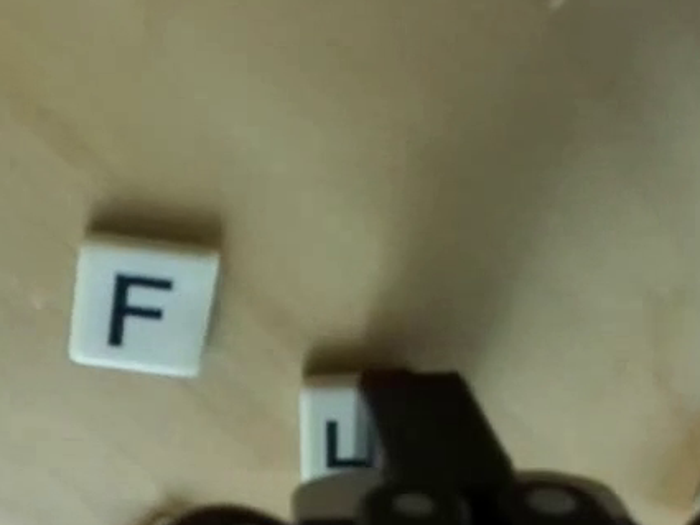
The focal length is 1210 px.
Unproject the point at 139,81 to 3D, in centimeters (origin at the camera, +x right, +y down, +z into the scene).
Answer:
(-2.7, -2.3, 15.4)

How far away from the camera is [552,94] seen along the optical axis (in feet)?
0.527

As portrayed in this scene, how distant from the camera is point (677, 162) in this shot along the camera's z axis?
0.546 ft

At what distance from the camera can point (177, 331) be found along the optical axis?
0.165 meters

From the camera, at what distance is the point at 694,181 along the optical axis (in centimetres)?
16.8

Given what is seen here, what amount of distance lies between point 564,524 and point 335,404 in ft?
0.175

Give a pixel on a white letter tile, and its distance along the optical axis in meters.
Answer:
(338, 428), 0.175 meters

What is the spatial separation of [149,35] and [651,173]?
69 mm

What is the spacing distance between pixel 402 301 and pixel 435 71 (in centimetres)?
3.3

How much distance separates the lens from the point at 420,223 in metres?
0.166

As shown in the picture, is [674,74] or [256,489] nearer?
[674,74]

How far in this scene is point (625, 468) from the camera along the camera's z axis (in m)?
0.187

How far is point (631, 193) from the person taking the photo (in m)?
0.168

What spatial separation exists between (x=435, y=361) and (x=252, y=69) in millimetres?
50

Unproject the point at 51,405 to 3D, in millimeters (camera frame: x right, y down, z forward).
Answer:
(-44, 21, 172)

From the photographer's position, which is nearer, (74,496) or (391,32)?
(391,32)

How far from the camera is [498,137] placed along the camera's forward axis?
162 mm
